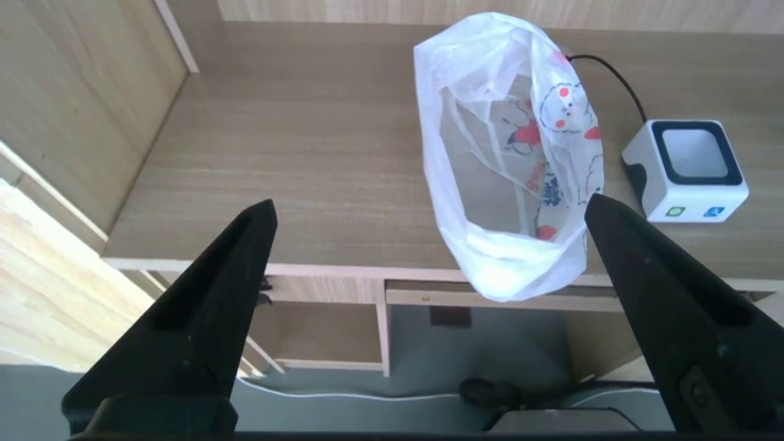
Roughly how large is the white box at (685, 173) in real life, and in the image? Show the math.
Real span ≈ 12.1 cm
Endpoints: (685, 120), (685, 222)
Span in pixels = 222 - 120 = 102 px
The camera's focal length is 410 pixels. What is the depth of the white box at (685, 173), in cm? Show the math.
Distance = focal length · real span / span in pixels = 410 · 12.1 / 102 = 48.6 cm
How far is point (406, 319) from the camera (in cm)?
114.6
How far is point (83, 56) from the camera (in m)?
0.43
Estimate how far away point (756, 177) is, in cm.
52.5
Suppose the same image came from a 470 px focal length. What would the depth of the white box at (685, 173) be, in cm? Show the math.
Distance = focal length · real span / span in pixels = 470 · 12.1 / 102 = 55.8 cm
